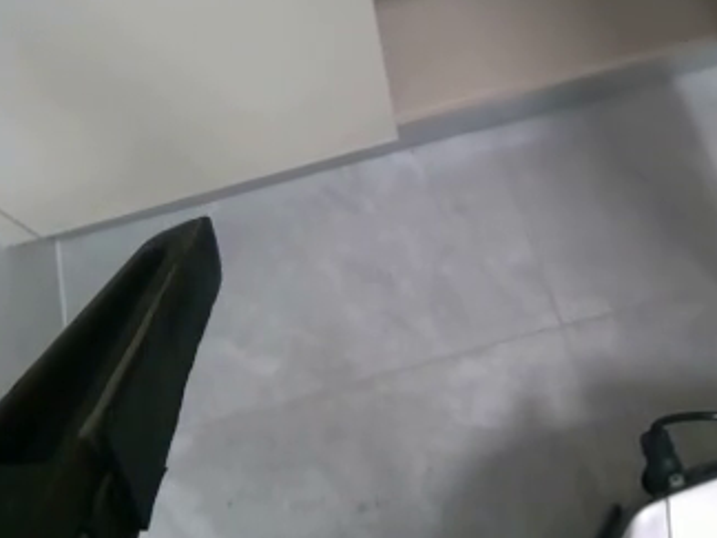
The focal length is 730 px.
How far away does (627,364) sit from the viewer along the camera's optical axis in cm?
78.2

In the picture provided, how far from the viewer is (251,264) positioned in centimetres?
88.4

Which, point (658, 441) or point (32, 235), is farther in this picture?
point (32, 235)

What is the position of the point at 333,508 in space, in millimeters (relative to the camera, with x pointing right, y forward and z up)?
(-25, 779, -255)

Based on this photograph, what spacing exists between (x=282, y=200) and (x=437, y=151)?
7.92 inches

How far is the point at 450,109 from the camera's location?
2.567 feet

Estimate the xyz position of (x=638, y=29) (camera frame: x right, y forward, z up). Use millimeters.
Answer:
(314, 780, 268)

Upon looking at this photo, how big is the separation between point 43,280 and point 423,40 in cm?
50.9

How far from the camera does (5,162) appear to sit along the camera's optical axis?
2.186 ft

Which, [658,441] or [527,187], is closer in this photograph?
[658,441]

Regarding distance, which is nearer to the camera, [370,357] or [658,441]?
[658,441]

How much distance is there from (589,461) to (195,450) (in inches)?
16.99

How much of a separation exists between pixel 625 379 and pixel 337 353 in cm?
32.6

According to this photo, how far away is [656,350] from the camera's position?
2.564 feet

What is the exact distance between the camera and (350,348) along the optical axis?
83.7 centimetres

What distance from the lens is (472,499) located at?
0.759 m

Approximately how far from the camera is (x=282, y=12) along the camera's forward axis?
0.576 m

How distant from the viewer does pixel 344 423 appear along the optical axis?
809 millimetres

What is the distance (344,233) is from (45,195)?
0.323 m

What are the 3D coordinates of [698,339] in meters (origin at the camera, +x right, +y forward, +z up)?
(0.384, 0.779, -0.080)

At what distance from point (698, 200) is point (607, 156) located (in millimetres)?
122
